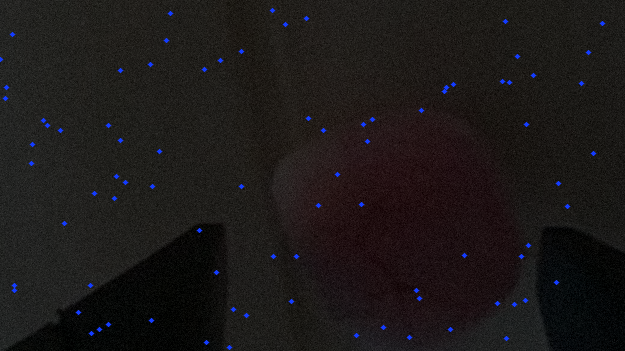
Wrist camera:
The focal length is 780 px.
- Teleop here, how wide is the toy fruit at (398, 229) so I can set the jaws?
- 2.7 cm
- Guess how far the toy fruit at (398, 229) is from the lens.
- 9.2 cm
